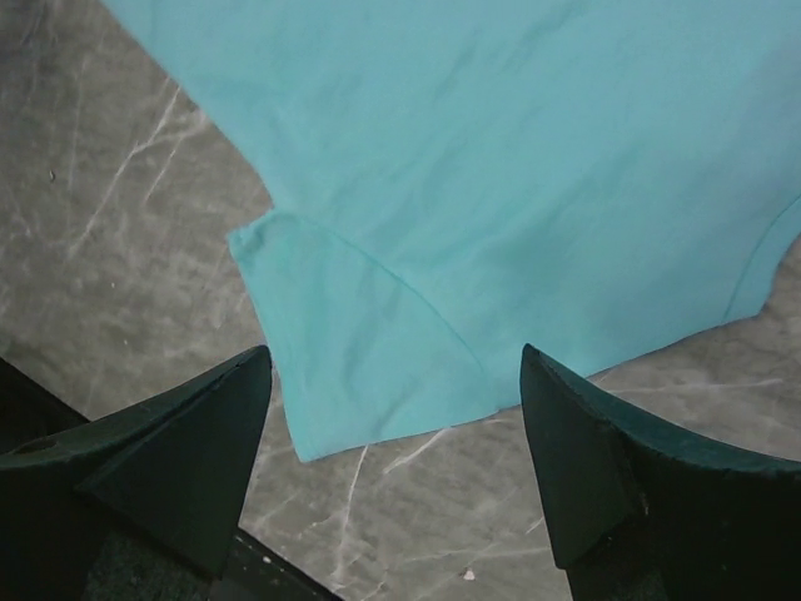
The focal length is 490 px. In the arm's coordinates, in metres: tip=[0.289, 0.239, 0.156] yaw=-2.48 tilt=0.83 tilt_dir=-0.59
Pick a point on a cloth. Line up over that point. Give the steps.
Cloth: pixel (566, 175)
Spot straight below the gripper: (483, 306)
Error right in the picture ≈ 0.042 m
Error up in the picture ≈ 0.071 m
Picture right, in the arm's axes = (cos(yaw), sin(yaw)) = (cos(-2.48), sin(-2.48)) = (-0.789, -0.614)
Picture up, in the arm's axes = (-sin(yaw), cos(yaw)) = (0.614, -0.789)
Move = error right × picture right + error up × picture up = 0.042 × (-0.789, -0.614) + 0.071 × (0.614, -0.789) = (0.010, -0.082) m
Goal = tip + move = (0.289, 0.239) + (0.010, -0.082) = (0.299, 0.157) m
Length of the move = √(0.010² + (-0.082)²) = 0.083 m
Lined up already (within 0.02 m)? 0.083 ≥ 0.02, so no
